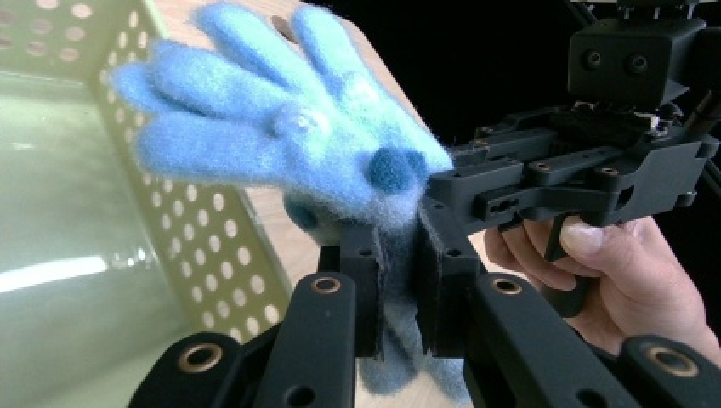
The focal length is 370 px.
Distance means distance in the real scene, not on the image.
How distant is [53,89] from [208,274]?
0.156m

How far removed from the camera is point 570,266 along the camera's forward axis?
189 mm

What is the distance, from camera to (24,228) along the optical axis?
0.180 m

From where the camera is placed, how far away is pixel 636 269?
0.166 metres

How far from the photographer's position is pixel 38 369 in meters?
0.159

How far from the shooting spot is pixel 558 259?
0.558 ft

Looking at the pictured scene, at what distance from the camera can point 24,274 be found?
0.562 feet

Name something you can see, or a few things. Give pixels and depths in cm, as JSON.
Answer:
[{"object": "pale green perforated plastic basket", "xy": [196, 230], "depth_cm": 19.4}, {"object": "fuzzy blue plush glove", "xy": [289, 128], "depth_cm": 8.8}]

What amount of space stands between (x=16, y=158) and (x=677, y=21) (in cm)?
32.0

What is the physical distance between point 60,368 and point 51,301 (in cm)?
3.1

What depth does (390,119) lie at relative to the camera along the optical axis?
0.108 m

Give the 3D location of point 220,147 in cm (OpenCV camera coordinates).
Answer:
(-3.3, -1.3, 8.6)

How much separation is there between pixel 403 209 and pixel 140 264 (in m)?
0.179

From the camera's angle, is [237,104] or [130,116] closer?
[237,104]

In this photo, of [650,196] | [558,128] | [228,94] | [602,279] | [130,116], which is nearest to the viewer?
[228,94]

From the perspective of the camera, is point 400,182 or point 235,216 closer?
point 400,182

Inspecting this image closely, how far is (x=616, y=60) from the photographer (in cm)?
16.4

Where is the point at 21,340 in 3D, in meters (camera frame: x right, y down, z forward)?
(-0.148, 0.059, 0.160)
